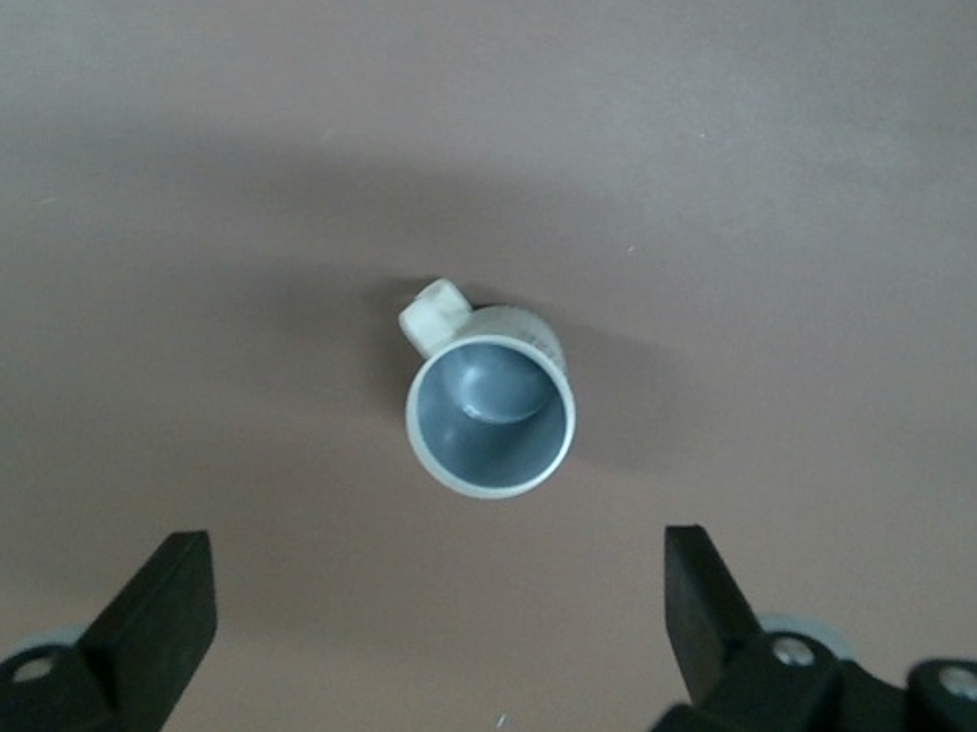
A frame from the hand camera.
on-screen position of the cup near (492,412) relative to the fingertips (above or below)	above
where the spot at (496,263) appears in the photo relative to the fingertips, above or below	above
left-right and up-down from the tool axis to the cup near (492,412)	0.014 meters to the right and 0.069 meters down
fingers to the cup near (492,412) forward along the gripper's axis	0.302 meters
